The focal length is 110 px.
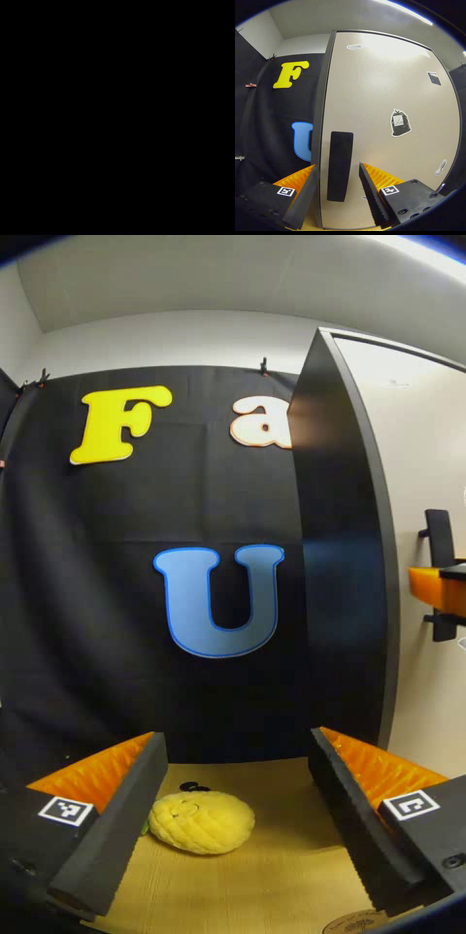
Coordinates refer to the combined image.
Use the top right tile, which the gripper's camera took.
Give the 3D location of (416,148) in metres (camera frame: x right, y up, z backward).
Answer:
(0.118, -0.064, -0.147)

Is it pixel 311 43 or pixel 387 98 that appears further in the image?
pixel 311 43

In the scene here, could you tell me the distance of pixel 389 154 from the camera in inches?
5.72

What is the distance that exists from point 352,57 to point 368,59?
1.38 inches

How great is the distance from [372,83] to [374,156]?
13.5cm

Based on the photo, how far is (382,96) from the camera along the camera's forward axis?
16.6 centimetres

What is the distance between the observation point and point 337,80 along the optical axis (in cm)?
17.2

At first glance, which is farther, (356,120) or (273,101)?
(273,101)

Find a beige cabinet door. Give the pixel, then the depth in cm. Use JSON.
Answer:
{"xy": [388, 128], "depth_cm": 15.4}

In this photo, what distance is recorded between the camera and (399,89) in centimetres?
17.0

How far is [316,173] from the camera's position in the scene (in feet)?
0.38

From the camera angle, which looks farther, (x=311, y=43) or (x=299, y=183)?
(x=311, y=43)

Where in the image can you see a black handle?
[339,166]

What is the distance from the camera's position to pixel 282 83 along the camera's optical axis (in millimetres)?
685

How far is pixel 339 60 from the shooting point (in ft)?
0.60

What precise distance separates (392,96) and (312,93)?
646 millimetres

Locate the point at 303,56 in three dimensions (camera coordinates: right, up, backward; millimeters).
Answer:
(-423, 651, -750)

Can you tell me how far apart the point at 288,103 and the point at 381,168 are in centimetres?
76.0

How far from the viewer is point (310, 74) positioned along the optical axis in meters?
0.72
